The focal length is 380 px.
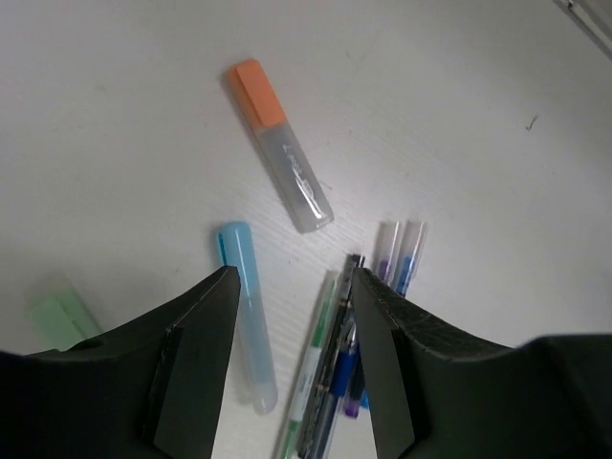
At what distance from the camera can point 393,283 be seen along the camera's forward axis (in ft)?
0.90

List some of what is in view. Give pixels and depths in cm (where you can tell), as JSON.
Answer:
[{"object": "light blue tube", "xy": [247, 320], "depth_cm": 22.8}, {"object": "orange-capped clear marker", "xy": [279, 145]}]

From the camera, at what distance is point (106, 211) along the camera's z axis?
0.703ft

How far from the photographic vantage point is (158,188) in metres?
0.22

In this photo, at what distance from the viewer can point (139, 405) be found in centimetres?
6.5

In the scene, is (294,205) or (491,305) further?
(491,305)

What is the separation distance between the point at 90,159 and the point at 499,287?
0.31 m

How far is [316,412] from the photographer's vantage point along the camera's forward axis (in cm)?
24.6

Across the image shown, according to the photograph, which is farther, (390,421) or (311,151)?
(311,151)

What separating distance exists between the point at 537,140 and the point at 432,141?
11.4cm

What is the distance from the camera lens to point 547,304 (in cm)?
32.8

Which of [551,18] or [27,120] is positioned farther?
[551,18]

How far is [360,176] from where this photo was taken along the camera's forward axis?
0.886 ft

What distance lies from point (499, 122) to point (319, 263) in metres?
0.20

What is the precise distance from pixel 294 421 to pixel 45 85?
0.25 m

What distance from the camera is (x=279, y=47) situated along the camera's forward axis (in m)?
0.25

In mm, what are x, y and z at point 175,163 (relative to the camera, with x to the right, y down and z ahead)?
(-81, -44, 228)

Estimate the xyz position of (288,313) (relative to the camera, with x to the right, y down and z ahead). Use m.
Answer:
(-0.014, 0.052, 0.248)
